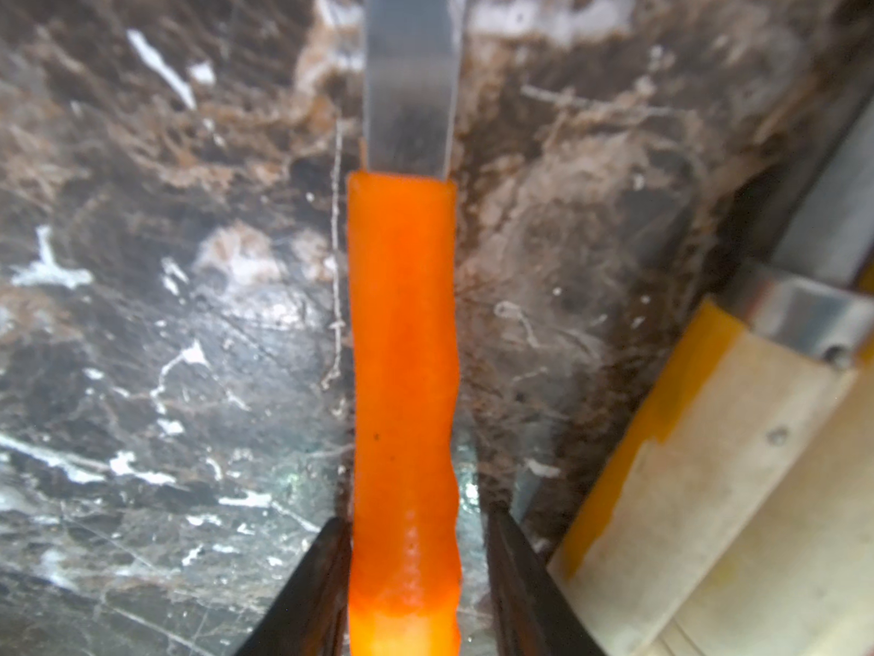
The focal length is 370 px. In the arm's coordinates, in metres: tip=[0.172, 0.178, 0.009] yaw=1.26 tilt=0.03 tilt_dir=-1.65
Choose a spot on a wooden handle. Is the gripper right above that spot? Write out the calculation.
Wooden handle: pixel (720, 482)
Where the gripper would land: (422, 527)
Offset right in the image: about 0.047 m
Offset up in the image: about 0.042 m
Image right, in the arm's axes = (cos(yaw), sin(yaw)) = (cos(1.26), sin(1.26)) = (0.306, 0.952)
Image up, in the arm's axes = (-sin(yaw), cos(yaw)) = (-0.952, 0.306)
Move = offset right * image right + offset up * image up = 0.047 * (0.306, 0.952) + 0.042 * (-0.952, 0.306) = (-0.026, 0.058) m
Target = tip + move = (0.172, 0.178) + (-0.026, 0.058) = (0.146, 0.236) m
Length of the move = sqrt((-0.026)^2 + 0.058^2) = 0.064 m
Lined up (within 0.02 m)? 0.064 >= 0.02, so no
